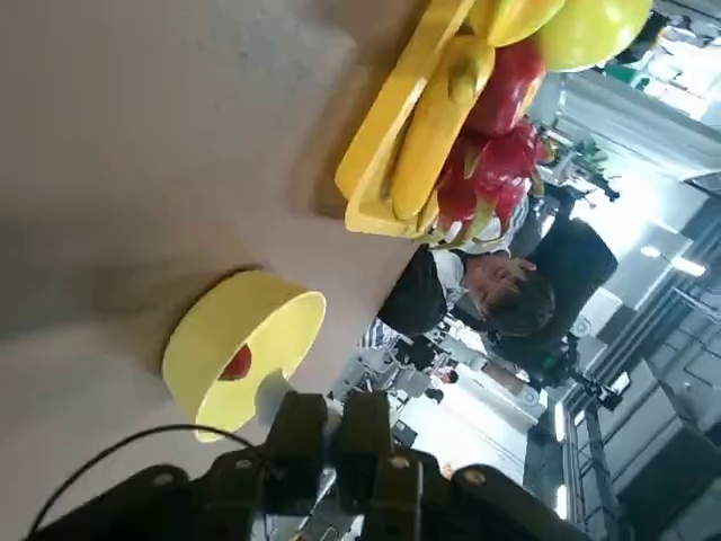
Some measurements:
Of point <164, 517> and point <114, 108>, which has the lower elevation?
It's point <114, 108>.

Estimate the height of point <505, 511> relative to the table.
Its height is 16.7 cm.

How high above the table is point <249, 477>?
Its height is 12.0 cm.

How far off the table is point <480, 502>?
It's 16.3 cm up.

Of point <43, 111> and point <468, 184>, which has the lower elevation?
Point <43, 111> is lower.

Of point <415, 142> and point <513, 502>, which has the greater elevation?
It's point <513, 502>.

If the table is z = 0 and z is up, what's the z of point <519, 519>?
It's 17.0 cm up.

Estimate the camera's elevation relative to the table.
The camera is at 14.2 cm.

